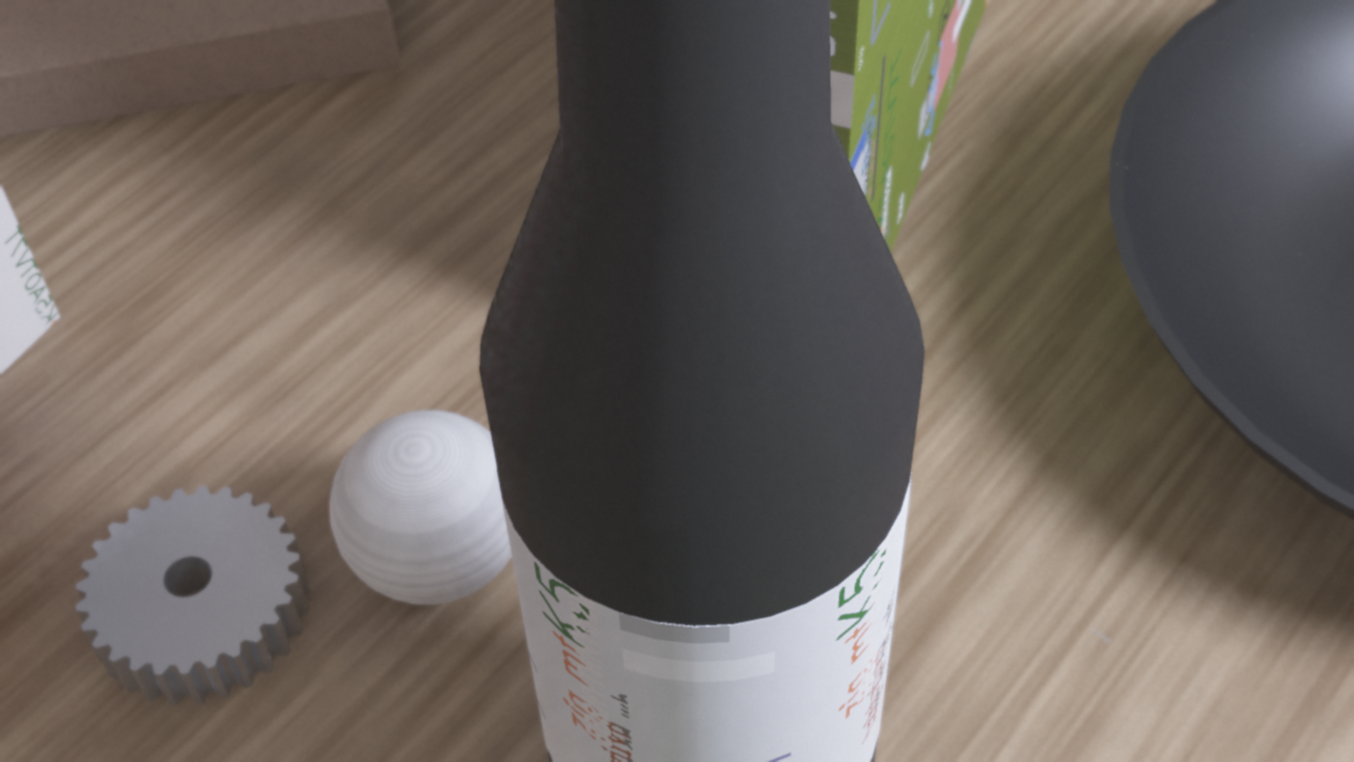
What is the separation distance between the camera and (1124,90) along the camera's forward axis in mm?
473

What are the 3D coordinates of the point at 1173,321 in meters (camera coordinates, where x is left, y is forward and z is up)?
(-0.106, 0.389, 0.013)

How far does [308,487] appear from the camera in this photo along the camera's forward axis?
0.40 meters

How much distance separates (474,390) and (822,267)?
0.703 ft

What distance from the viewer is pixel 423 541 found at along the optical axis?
353 millimetres

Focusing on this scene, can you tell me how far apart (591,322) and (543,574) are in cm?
5.2

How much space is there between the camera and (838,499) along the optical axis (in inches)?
9.04

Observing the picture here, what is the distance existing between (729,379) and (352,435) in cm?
21.1

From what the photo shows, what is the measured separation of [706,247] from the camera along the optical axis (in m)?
0.20

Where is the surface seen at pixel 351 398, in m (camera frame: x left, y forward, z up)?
(0.075, 0.416, -0.004)

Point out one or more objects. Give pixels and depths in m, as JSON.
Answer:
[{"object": "ball", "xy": [421, 508], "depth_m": 0.353}]

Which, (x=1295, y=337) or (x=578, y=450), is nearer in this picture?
(x=578, y=450)

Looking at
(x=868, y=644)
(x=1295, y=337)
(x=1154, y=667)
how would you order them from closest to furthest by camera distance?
1. (x=868, y=644)
2. (x=1154, y=667)
3. (x=1295, y=337)

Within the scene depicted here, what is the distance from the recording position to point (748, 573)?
0.769 ft

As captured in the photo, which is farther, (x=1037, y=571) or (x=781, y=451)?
(x=1037, y=571)

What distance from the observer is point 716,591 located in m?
0.24

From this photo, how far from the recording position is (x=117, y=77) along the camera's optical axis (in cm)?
46.7
